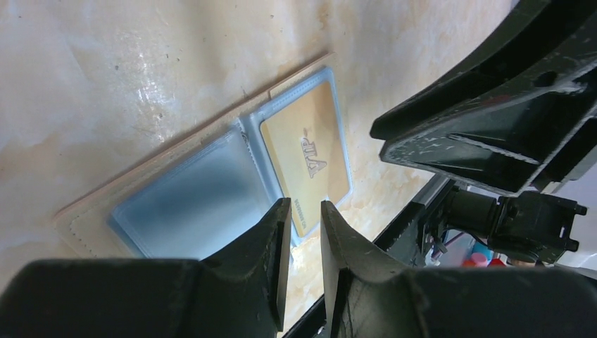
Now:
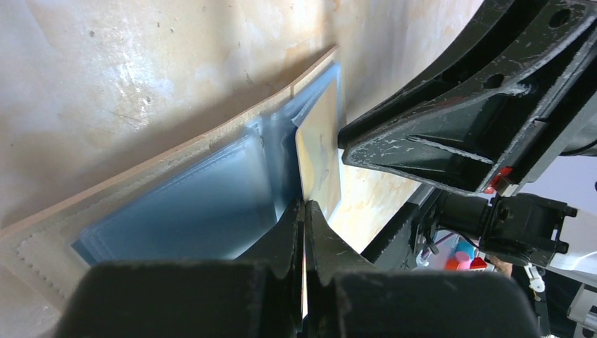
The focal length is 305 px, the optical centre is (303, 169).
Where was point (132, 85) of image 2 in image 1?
[148, 105]
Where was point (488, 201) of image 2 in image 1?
[495, 199]
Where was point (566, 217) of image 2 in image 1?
[576, 216]
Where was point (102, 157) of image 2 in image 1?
[125, 162]
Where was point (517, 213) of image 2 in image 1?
[527, 210]
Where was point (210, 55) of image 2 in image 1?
[211, 77]
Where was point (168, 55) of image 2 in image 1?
[176, 79]
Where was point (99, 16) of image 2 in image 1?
[122, 53]
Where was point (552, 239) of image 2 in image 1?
[560, 236]
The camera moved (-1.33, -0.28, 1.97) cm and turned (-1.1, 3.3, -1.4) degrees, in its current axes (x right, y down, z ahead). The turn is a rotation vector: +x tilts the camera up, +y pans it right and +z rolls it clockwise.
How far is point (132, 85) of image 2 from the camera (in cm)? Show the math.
Match in image 1: (148, 105)
Lens distortion: small
Without the rotation = (148, 105) rotated by (1.1, -3.3, 1.4) degrees = (126, 93)
Shift in y = 93 - 85 = 8 px, too small to triangulate
Estimated depth ≈ 9.1 cm
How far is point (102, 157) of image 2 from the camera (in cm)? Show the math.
Match in image 1: (125, 162)
Lens distortion: small
Without the rotation = (125, 162) rotated by (1.1, -3.3, 1.4) degrees = (101, 151)
Shift in y = 151 - 157 = -6 px, too small to triangulate
Estimated depth ≈ 9.0 cm
